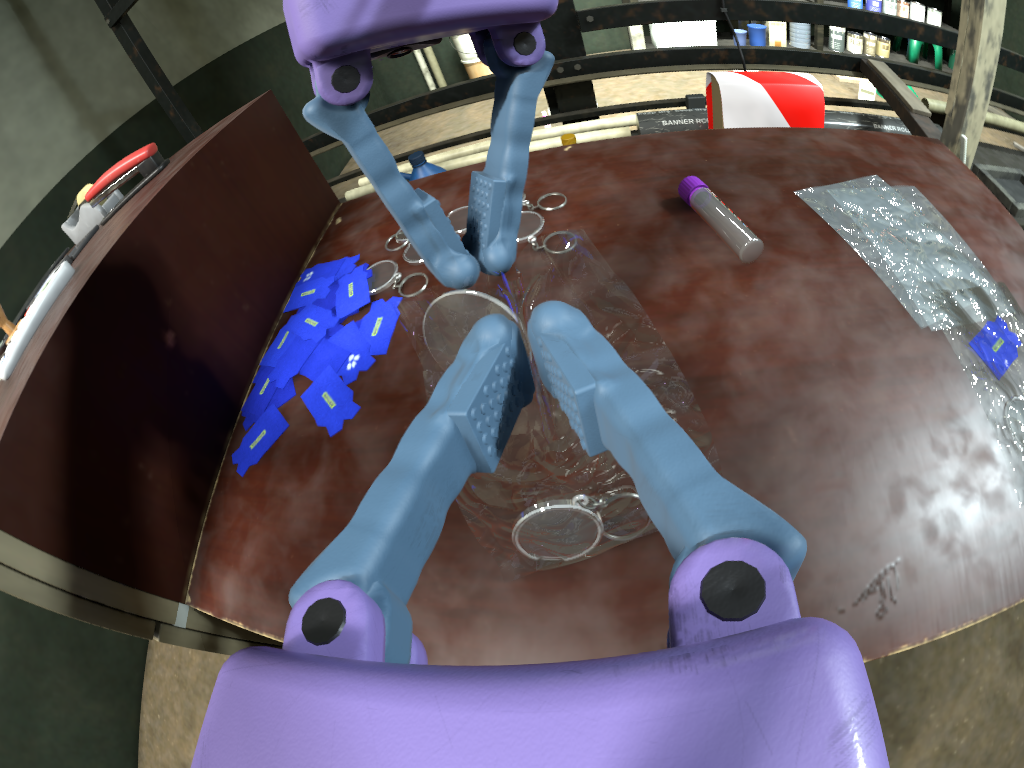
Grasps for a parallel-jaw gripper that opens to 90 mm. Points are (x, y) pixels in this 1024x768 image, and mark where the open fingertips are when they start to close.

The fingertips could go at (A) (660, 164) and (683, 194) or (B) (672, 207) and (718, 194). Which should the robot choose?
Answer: B

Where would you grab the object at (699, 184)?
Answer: [[668, 199], [721, 202]]

